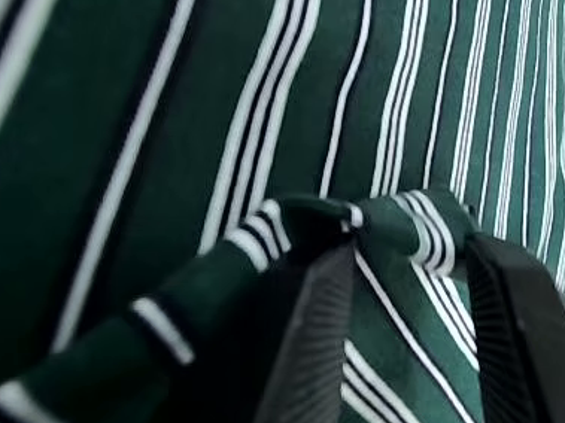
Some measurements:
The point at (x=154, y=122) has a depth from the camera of 9.3 cm.
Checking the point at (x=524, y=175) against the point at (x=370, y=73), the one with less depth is the point at (x=370, y=73).
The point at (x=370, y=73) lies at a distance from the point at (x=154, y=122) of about 6.5 cm.
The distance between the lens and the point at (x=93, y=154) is 8.7 cm.
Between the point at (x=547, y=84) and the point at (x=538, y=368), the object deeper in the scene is the point at (x=547, y=84).
